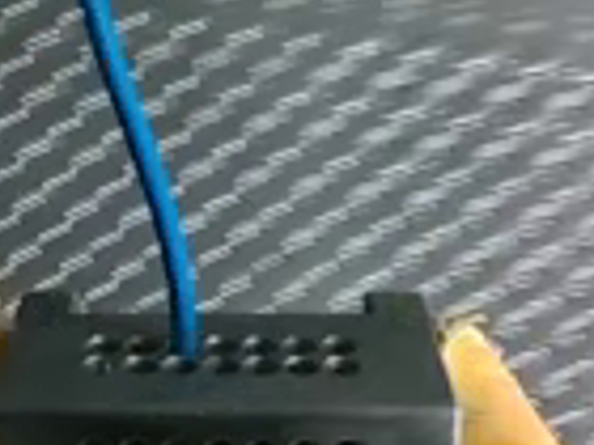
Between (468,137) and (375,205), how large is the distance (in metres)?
0.040

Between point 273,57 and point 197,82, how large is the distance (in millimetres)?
28

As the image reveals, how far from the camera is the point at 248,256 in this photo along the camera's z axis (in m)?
0.463

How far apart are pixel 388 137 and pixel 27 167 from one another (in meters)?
0.130

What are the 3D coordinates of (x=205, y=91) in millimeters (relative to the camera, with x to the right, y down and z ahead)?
(-32, -46, 445)

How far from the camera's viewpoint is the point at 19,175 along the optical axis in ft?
1.506

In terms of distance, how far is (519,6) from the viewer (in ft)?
1.405

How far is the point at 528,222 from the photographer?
0.452m

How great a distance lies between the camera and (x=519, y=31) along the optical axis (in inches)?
16.97

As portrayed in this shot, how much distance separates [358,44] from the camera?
0.436 metres

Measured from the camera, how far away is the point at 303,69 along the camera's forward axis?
1.443 feet

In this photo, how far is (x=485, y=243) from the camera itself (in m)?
0.456

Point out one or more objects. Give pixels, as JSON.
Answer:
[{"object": "connector", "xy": [218, 396]}]

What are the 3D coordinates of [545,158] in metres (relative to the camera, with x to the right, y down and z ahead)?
(0.085, -0.022, 0.445)
